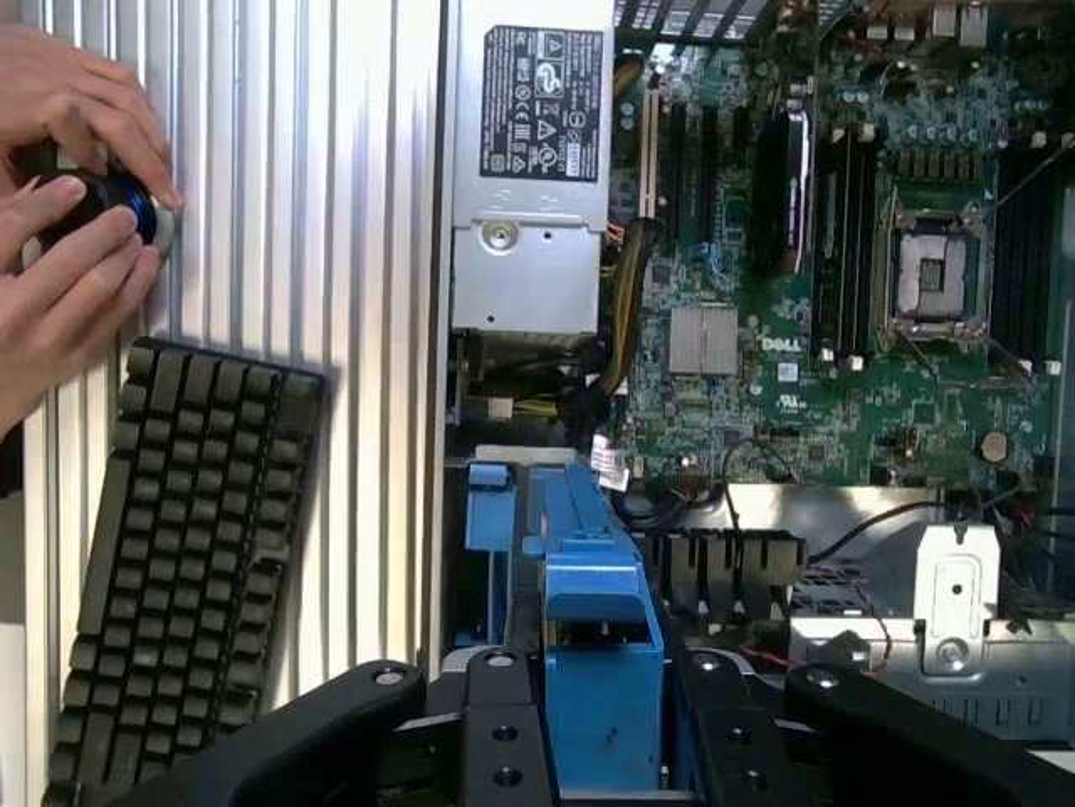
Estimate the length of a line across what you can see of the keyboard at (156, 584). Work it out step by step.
True size ~ 12.1 cm
Edge pixels: (88, 570), (279, 609)
Size in pixels = sqrt((279 - 88)**2 + (609 - 570)**2) = 195 px
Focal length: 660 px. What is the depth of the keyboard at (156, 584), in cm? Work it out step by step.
Depth = focal length * true size / size in pixels = 660 * 12.1 / 195 = 41.0 cm
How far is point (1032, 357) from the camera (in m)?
0.438
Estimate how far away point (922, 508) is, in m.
0.454
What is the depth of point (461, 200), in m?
0.281
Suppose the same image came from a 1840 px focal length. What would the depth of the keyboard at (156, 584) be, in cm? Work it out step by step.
Depth = focal length * true size / size in pixels = 1840 * 12.1 / 195 = 114.2 cm
